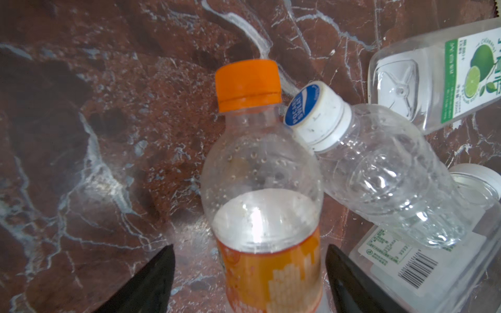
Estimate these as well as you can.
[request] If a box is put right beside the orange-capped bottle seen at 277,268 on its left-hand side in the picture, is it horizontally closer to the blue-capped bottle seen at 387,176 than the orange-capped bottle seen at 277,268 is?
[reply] no
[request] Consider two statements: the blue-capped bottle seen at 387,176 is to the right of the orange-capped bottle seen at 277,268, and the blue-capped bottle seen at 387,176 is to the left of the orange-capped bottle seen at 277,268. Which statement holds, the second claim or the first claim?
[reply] the first claim
